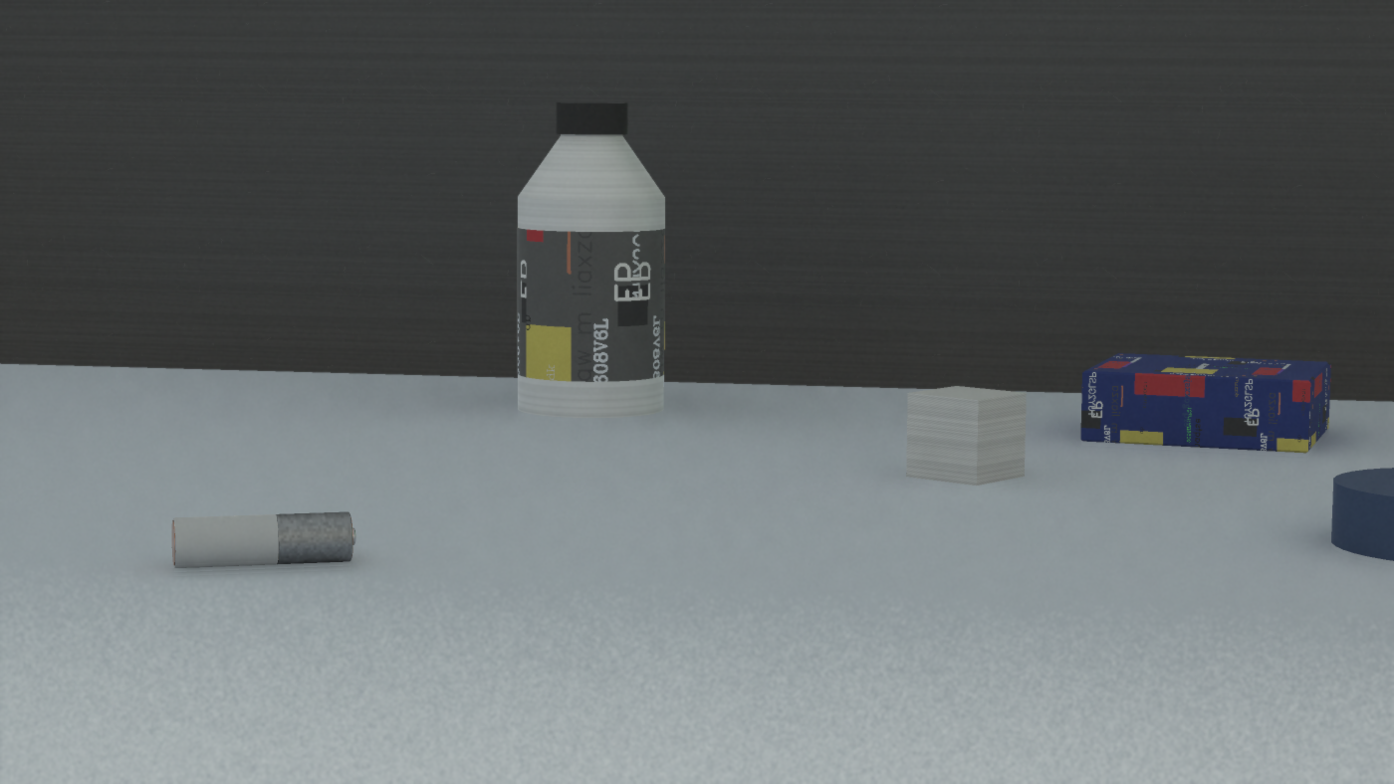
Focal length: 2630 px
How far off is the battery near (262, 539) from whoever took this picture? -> 74.3cm
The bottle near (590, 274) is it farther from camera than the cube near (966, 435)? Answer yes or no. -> yes
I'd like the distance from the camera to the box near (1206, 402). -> 100.8cm
